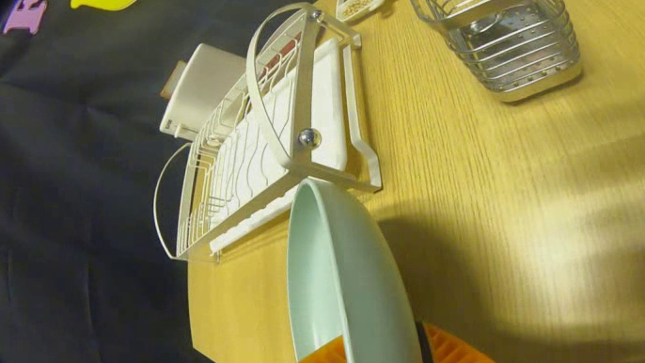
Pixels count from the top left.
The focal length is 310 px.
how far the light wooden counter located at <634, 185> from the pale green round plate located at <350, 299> 15.4 cm
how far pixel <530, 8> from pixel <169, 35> 84.9 cm
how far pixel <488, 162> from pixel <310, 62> 17.9 cm
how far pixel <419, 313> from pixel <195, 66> 61.1 cm
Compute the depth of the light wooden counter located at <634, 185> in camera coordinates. 9.6 cm
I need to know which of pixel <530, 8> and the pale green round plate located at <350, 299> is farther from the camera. pixel <530, 8>
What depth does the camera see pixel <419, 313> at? 18.0 cm
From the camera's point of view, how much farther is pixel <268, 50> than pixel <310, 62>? 12.7 cm
